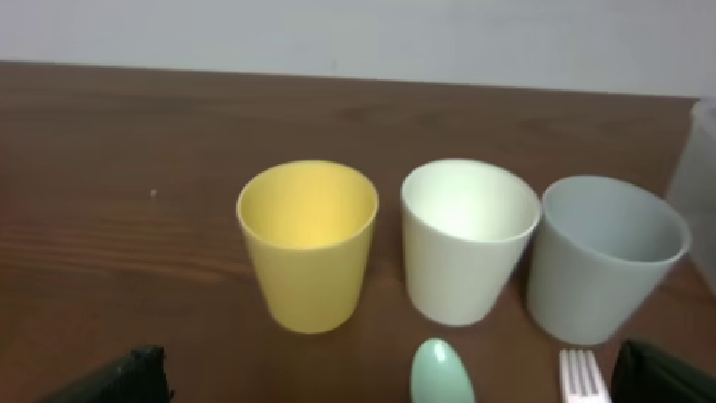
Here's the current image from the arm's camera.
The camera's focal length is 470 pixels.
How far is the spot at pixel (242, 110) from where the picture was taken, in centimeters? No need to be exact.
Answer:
approx. 51 cm
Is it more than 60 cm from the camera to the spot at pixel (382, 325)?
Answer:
no
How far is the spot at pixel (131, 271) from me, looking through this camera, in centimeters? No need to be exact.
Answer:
approx. 33 cm
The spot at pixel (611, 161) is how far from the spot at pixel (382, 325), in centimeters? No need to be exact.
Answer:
approx. 31 cm
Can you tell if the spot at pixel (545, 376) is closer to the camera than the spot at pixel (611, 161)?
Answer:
yes
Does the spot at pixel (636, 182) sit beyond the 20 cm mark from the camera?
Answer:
yes
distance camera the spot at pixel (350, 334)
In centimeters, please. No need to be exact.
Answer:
approx. 29 cm
